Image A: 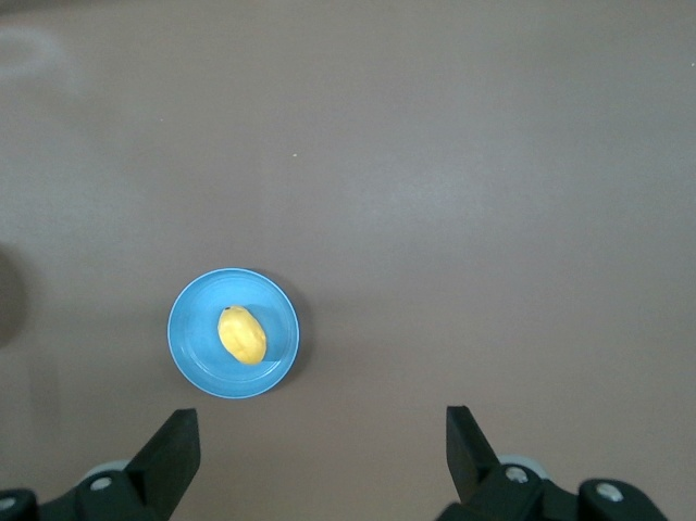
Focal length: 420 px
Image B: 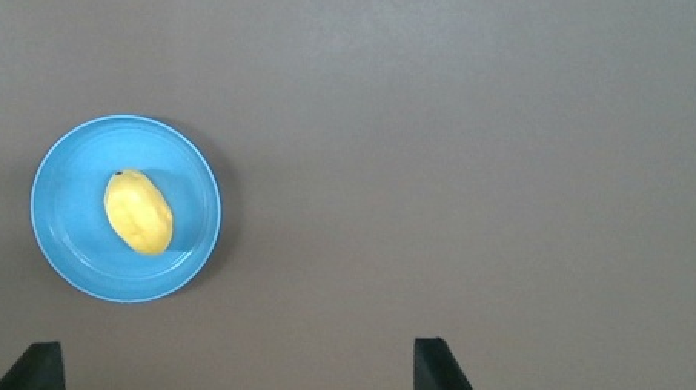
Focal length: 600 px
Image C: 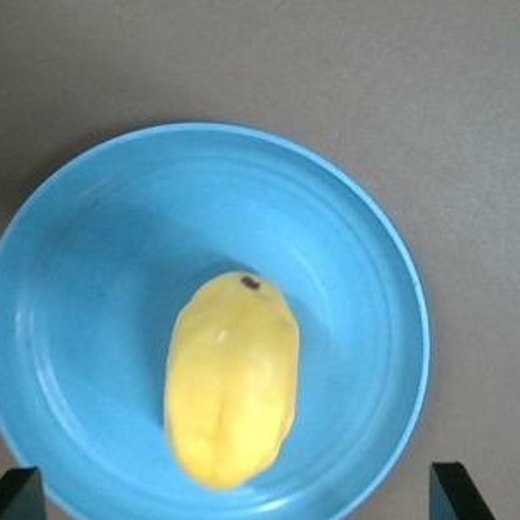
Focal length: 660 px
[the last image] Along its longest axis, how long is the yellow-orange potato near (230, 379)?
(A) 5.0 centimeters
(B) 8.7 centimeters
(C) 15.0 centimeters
(B) 8.7 centimeters
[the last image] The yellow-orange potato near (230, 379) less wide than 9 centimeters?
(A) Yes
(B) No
(A) Yes
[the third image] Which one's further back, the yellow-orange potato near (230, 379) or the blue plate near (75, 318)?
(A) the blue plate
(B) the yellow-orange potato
(A) the blue plate
